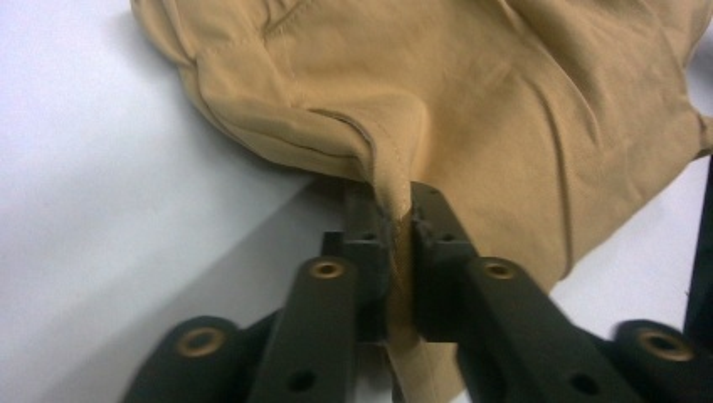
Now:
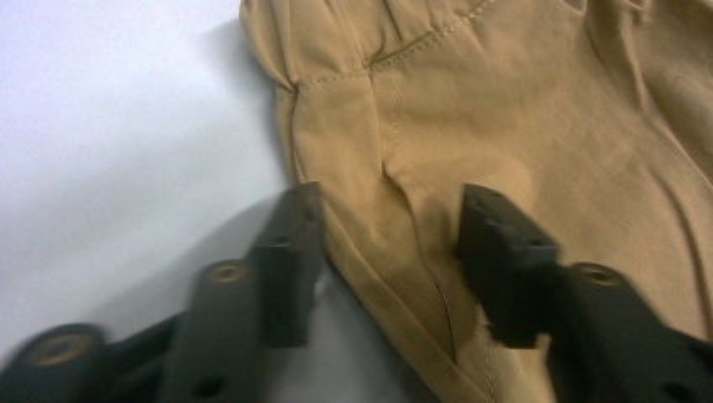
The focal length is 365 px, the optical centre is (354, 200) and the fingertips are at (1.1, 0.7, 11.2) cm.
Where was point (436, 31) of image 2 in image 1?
out of view
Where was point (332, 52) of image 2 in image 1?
[220, 24]
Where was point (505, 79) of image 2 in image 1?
[384, 23]
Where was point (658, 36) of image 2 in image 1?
out of view
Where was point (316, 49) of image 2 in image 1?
[206, 24]
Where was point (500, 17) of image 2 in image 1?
out of view
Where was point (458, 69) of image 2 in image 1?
[338, 21]
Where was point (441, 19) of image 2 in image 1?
out of view
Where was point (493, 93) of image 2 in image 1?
[376, 37]
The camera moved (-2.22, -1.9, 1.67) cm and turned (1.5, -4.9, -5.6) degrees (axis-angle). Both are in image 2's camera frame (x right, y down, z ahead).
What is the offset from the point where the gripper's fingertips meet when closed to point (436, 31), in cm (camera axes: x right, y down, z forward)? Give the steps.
In image 1: out of view, so can't triangulate
Estimated depth ≈ 13.9 cm
Right of the camera = (x - centre x) · depth / focal length = (436 - 354) · 13.9 / 365 = 3.1 cm
Down from the camera = (y - centre y) · depth / focal length = (31 - 200) · 13.9 / 365 = -6.4 cm
Offset = (right, down, depth) - fingertips = (3.1, -6.4, 13.9) - (1.1, 0.7, 11.2) = (2.0, -7.1, 2.7) cm
Between the fingers? no
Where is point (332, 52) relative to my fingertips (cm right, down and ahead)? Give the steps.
In image 1: (220, 24)
Lens distortion: small
Without the rotation = (220, 24) rotated by (-1.5, 4.9, 5.6) degrees = (272, 30)
Shift in x = 272 - 332 = -60 px
Pixels from centre = 272 - 354 = -82 px
Depth = (focal length · move right - pixels from centre · move ahead) / shift = (365 · (-2.22) - (-82) · 1.67) / (-60) = (-810.3 - (-136.94)) / (-60) = -673.36 / (-60) = 11.2 cm
Right of the camera = (x - centre x) · depth / focal length = (332 - 354) · 11.2 / 365 = -0.7 cm
Down from the camera = (y - centre y) · depth / focal length = (52 - 200) · 11.2 / 365 = -4.5 cm
Offset = (right, down, depth) - fingertips = (-0.7, -4.5, 11.2) - (1.1, 0.7, 11.2) = (-1.8, -5.2, 0.0) cm
Between the fingers? no
